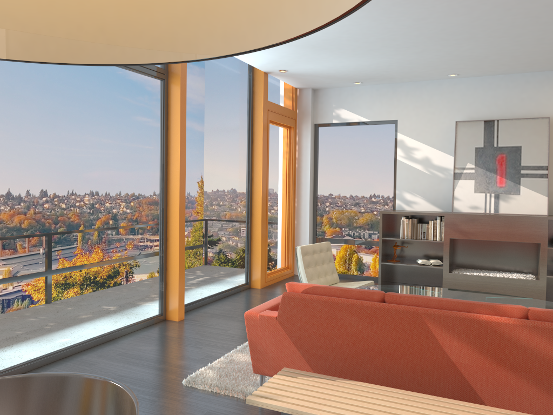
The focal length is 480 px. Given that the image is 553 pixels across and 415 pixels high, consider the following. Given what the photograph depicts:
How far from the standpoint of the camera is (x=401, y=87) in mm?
7481

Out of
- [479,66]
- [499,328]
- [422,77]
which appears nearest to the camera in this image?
[499,328]

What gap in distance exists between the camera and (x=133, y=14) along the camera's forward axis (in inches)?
20.6

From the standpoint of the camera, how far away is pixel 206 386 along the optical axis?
137 inches

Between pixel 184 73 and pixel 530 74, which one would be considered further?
pixel 530 74

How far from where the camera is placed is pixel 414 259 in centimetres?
730

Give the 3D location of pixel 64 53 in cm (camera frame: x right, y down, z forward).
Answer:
(-24, -17, 53)

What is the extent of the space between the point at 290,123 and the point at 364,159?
1350 mm

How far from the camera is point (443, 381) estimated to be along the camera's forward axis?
8.95 feet

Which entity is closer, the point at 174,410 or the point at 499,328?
the point at 499,328

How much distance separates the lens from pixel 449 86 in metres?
7.18

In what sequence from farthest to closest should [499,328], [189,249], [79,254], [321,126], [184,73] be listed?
[321,126]
[189,249]
[184,73]
[79,254]
[499,328]

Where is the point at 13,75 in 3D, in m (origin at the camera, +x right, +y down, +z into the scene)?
(-1.98, -0.96, 3.62)

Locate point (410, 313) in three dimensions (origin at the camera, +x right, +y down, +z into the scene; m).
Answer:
(0.76, 0.62, 2.72)

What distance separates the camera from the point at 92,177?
434 centimetres

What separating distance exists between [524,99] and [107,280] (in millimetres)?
5977

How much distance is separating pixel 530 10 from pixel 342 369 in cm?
370

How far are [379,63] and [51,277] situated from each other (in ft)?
15.5

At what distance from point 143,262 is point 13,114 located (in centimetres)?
197

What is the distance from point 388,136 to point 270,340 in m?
5.22

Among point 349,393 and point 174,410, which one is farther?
point 174,410

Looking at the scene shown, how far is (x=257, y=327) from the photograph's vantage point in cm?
320

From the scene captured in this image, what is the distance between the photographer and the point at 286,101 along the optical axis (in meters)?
7.89
